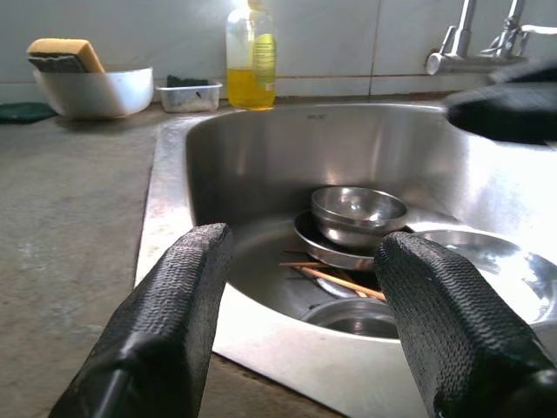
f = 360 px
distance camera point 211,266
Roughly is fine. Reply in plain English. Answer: Point 211,266 is at a depth of 81 millimeters.
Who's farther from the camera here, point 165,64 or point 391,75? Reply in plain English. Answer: In this photo, of point 165,64 and point 391,75, the more distant one is point 391,75.
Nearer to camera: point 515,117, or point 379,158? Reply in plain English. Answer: Between point 379,158 and point 515,117, the nearer to the camera turns out to be point 515,117.
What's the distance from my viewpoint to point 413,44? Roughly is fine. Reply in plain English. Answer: The range from the camera to point 413,44 is 611 millimeters.
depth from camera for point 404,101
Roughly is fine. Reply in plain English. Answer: Seen from the camera, point 404,101 lies at a depth of 582 millimeters.
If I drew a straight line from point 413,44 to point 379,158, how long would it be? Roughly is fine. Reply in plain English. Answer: The real-world distance between point 413,44 and point 379,158 is approximately 216 millimeters.
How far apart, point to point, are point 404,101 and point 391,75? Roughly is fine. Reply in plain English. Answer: In the real scene, point 404,101 and point 391,75 are separated by 71 millimeters, point to point.
